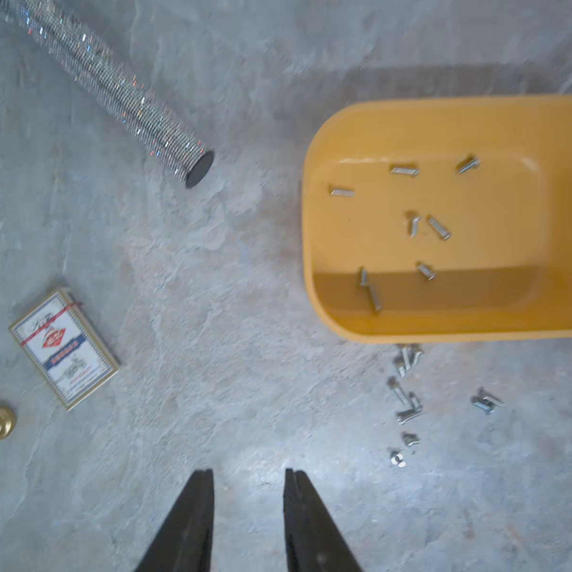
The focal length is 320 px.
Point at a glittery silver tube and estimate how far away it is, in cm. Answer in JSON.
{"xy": [58, 30], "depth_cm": 24.7}
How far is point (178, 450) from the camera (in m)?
0.30
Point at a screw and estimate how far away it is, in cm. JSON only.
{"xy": [471, 161], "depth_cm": 27.9}
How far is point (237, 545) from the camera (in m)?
0.30
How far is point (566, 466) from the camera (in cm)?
30.0
